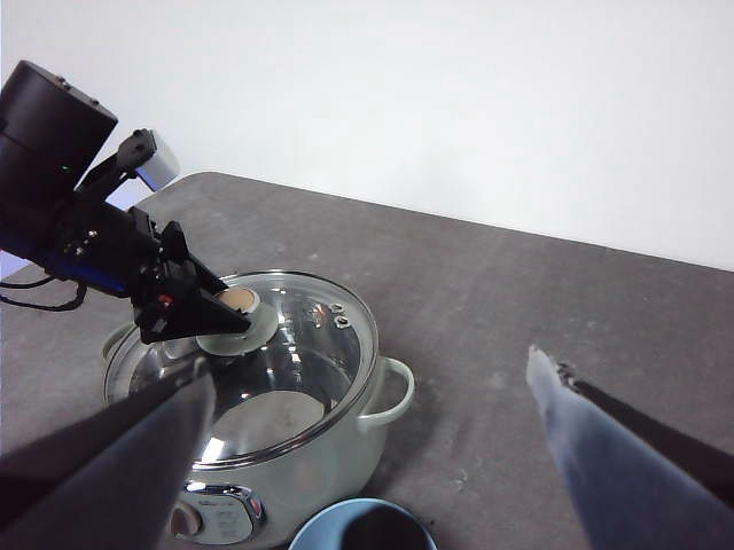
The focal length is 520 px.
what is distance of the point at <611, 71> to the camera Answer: roughly 66.4cm
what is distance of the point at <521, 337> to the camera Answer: roughly 64.9cm
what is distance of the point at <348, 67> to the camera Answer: roughly 83.0cm
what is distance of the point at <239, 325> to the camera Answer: roughly 41.4cm
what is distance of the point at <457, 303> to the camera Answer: roughly 70.8cm
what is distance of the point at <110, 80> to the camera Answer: roughly 106.5cm
